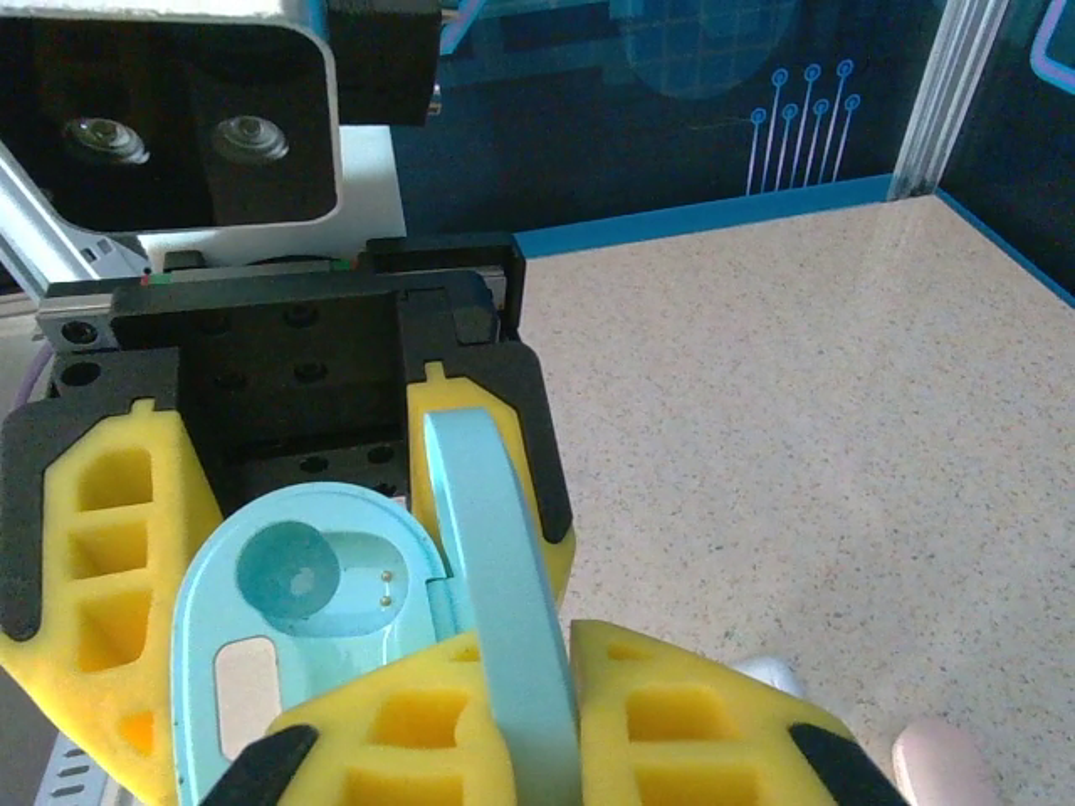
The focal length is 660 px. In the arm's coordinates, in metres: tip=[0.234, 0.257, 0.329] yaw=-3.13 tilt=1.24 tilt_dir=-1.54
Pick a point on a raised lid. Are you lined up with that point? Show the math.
Raised lid: pixel (496, 554)
Spot straight below the gripper: (549, 653)
Offset right in the image: about -0.004 m
Offset up in the image: about -0.003 m
Image right, in the arm's axes = (cos(yaw), sin(yaw)) = (cos(-3.13), sin(-3.13)) = (-1.000, -0.012)
Image up, in the arm's axes = (-sin(yaw), cos(yaw)) = (0.012, -1.000)
Move = offset right * image right + offset up * image up = -0.004 * (-1.000, -0.012) + (-0.003) * (0.012, -1.000) = (0.004, 0.003) m
Goal = tip + move = (0.234, 0.257) + (0.004, 0.003) = (0.238, 0.260) m
Length of the move = sqrt(0.004^2 + 0.003^2) = 0.005 m
Lined up (within 0.02 m)? 0.005 < 0.02, so yes
